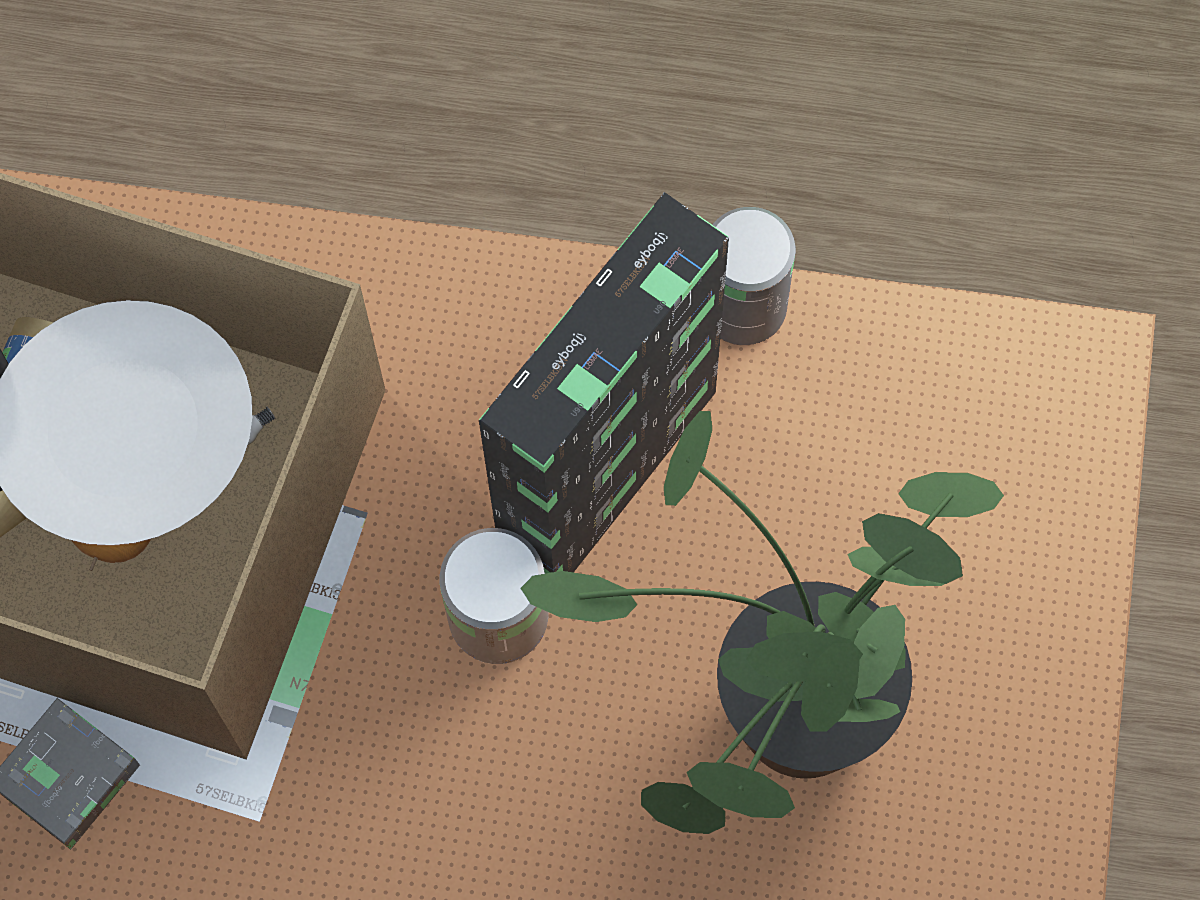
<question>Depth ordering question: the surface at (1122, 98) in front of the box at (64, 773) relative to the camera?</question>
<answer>No.</answer>
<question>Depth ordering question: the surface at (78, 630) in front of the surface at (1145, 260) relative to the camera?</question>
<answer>Yes.</answer>
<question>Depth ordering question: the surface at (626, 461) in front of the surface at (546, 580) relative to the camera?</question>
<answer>No.</answer>
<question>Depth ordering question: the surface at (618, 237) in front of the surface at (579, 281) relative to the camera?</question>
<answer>No.</answer>
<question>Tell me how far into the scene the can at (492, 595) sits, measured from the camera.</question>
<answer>About 2.03 metres.</answer>
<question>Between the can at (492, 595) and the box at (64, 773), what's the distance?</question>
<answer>About 0.34 metres.</answer>
